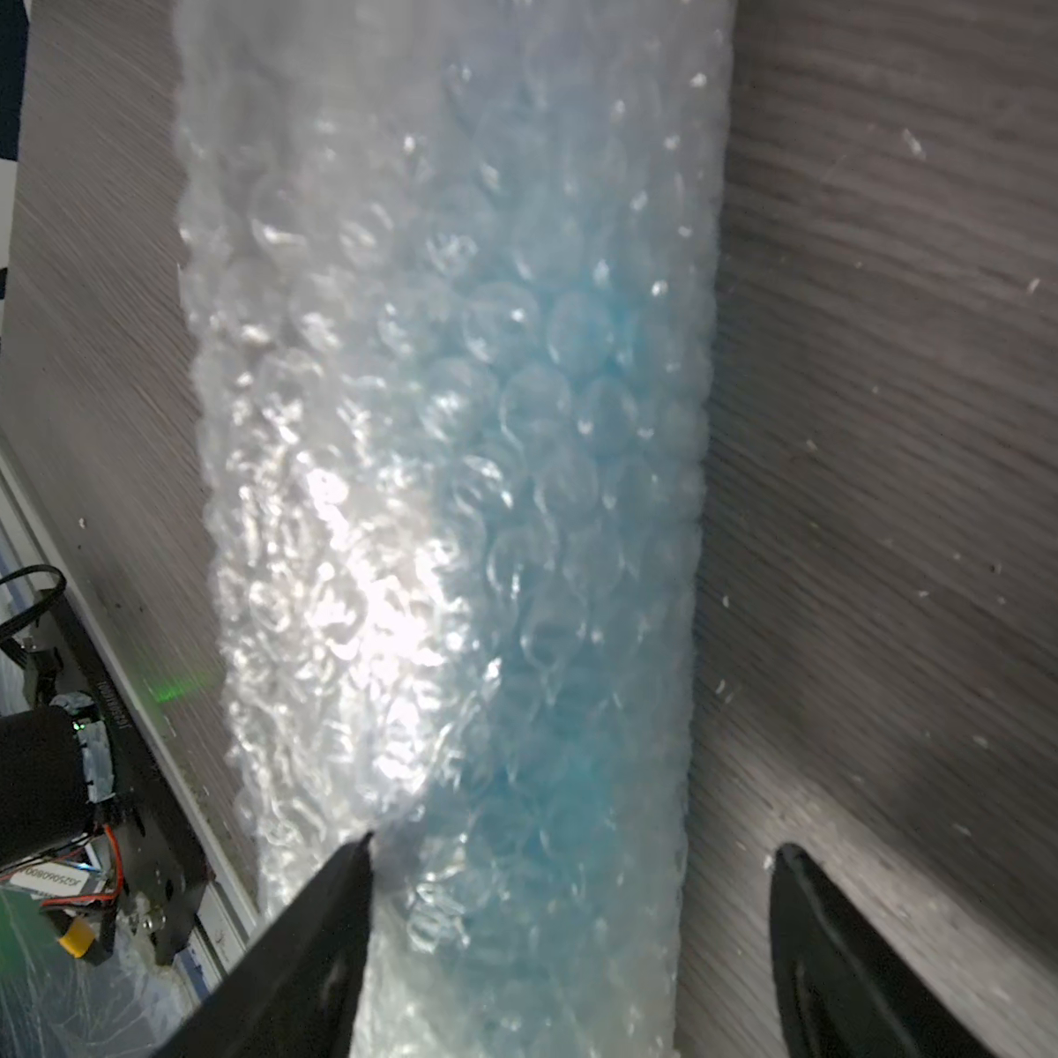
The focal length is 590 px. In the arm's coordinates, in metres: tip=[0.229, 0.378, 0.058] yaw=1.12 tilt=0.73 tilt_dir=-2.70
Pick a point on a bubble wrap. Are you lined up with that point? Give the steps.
Bubble wrap: at (454, 196)
Spot straight below the gripper: (697, 775)
Offset right in the picture ≈ 0.000 m
Offset up in the picture ≈ 0.089 m
Picture right, in the arm's axes = (cos(yaw), sin(yaw)) = (cos(1.12), sin(1.12)) = (0.436, 0.900)
Picture up, in the arm's axes = (-sin(yaw), cos(yaw)) = (-0.900, 0.436)
Move = offset right × picture right + offset up × picture up = 0.000 × (0.436, 0.900) + 0.089 × (-0.900, 0.436) = (-0.080, 0.039) m
Target = tip + move = (0.229, 0.378) + (-0.080, 0.039) = (0.149, 0.417) m
Distance to move = √((-0.080)² + 0.039²) = 0.089 m
Lined up (within 0.02 m)? 0.089 ≥ 0.02, so no
